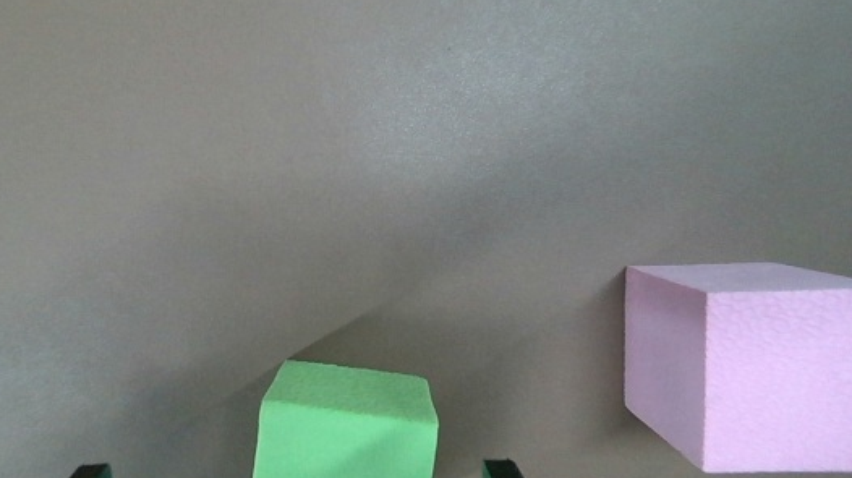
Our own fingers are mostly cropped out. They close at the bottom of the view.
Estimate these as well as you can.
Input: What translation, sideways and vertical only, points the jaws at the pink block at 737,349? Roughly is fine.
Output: Right 138mm and up 22mm
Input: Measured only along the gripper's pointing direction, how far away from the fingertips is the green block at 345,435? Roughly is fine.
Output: 44mm
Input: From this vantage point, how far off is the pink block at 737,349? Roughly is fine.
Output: 198mm
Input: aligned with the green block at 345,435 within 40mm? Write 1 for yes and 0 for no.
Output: 1
